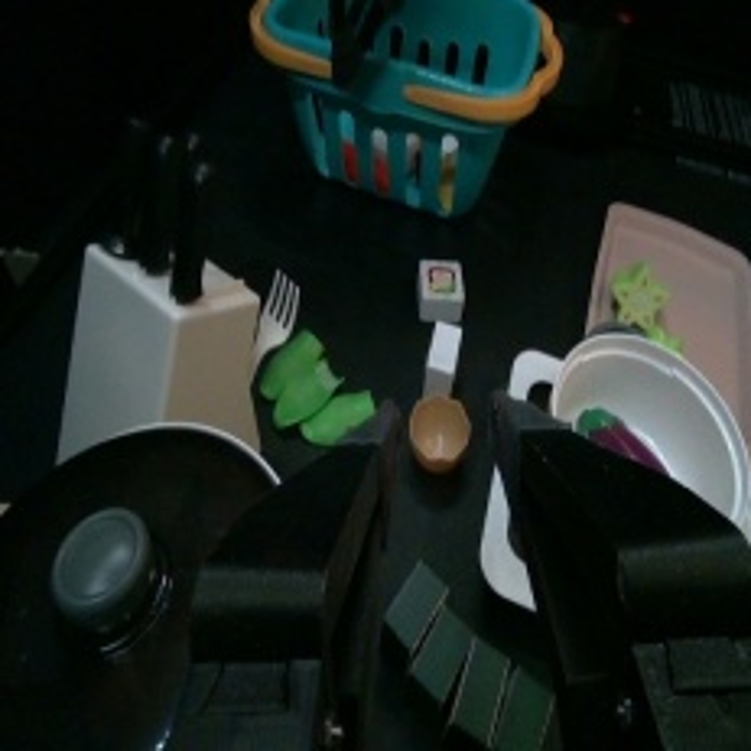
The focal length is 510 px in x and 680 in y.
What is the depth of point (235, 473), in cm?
19.1
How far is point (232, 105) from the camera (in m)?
0.580
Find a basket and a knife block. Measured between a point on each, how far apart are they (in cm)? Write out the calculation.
Basket: at (424, 121), depth ≈ 43.1 cm
Knife block: at (141, 355), depth ≈ 25.6 cm
Offset across the image ≈ 20.4 cm
Depth offset = 43.1 - 25.6 = 17.5 cm
Total distance = √(offset across the image² + depth offset²) = √(20.4² + 17.5²) = 26.9 cm
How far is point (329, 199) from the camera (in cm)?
51.4
